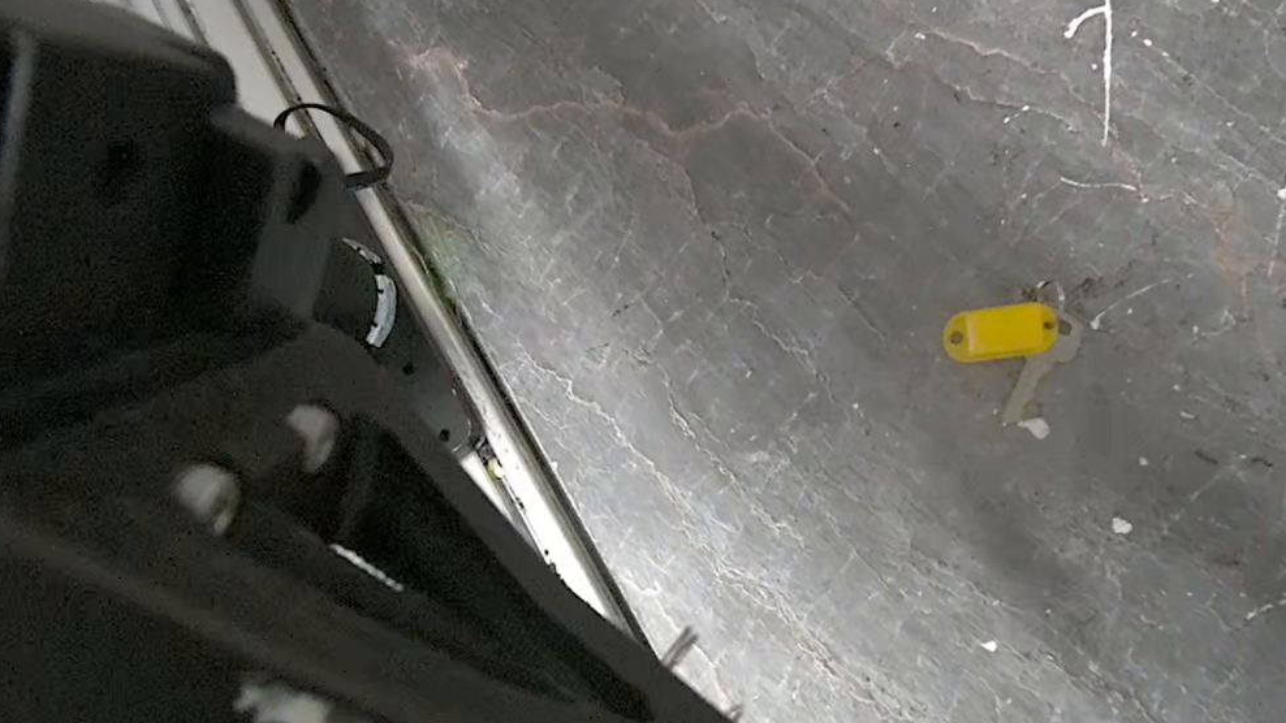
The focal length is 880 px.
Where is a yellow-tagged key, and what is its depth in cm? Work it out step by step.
Location: (1015, 329)
Edge pixels: (944, 337), (1060, 327)
Span in the image = √((1060 - 944)² + (337 - 327)²) = 116 px
Physical span ≈ 5.0 cm
Depth = focal length × physical span / span in the image = 880 × 5.0 / 116 = 37.9 cm
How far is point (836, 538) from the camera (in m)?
0.39
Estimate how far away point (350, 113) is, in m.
0.49
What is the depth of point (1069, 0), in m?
0.41
